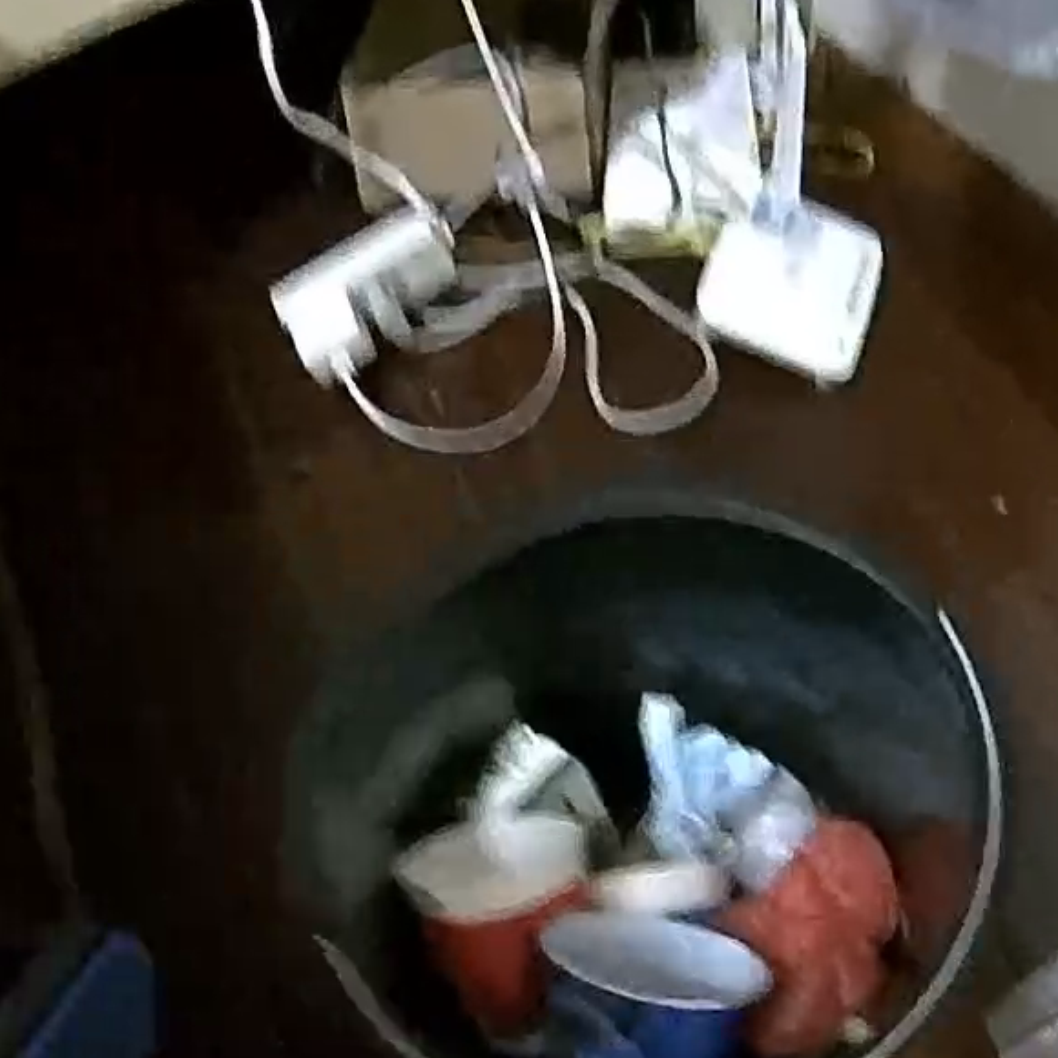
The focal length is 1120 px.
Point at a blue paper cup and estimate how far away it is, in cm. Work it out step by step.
Location: (650, 1006)
Edges: (548, 1008), (750, 1008)
Size in pixels = 750 − 548 = 202 px
Real size ≈ 7.1 cm
Distance from the camera = focal length × real size / size in pixels = 1120 × 7.1 / 202 = 39.4 cm
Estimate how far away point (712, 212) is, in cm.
81.8
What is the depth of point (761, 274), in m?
0.754
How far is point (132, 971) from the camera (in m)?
0.104
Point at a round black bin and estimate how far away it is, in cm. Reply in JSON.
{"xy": [730, 610], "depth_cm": 46.4}
